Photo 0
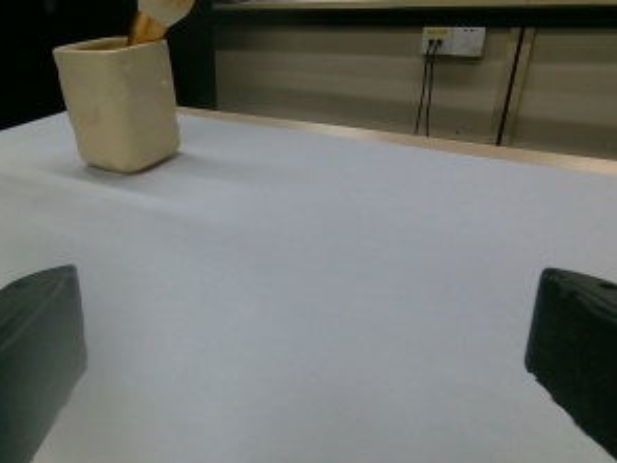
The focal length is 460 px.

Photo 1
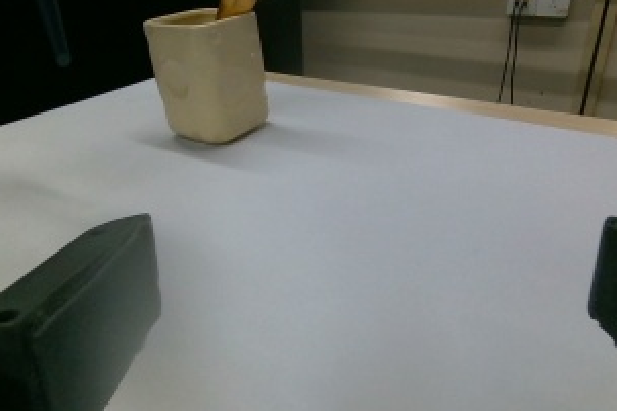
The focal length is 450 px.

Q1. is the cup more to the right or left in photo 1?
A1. left

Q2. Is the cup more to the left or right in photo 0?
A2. left

